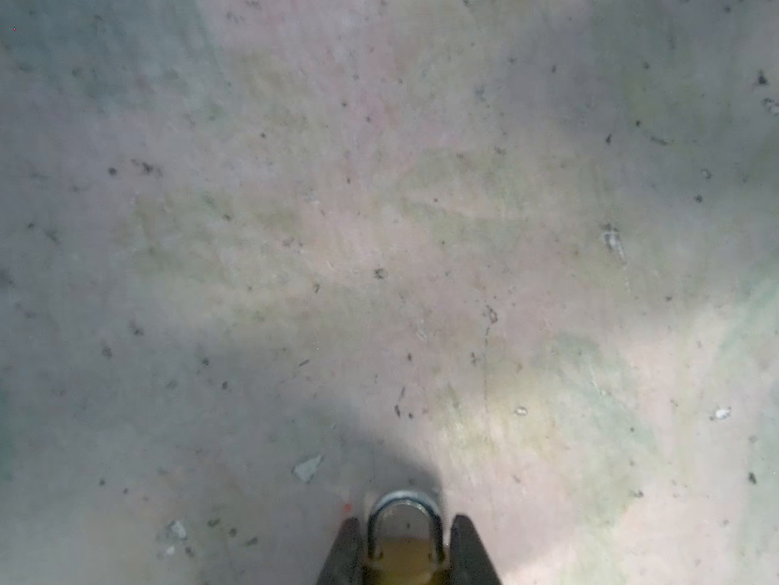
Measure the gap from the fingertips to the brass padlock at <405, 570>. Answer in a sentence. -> The distance from the fingertips to the brass padlock at <405, 570> is 14 millimetres.
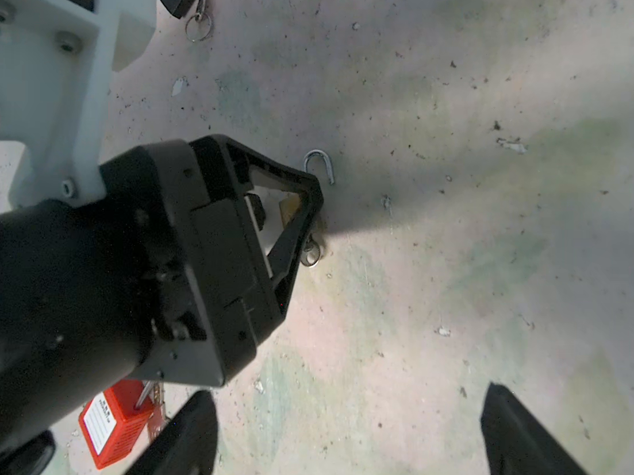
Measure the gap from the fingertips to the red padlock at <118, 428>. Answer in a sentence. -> The distance from the fingertips to the red padlock at <118, 428> is 226 millimetres.
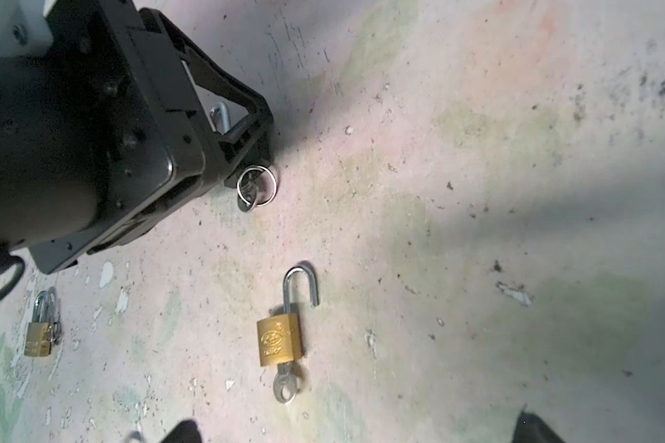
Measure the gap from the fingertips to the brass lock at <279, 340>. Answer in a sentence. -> The distance from the fingertips to the brass lock at <279, 340> is 91 millimetres.
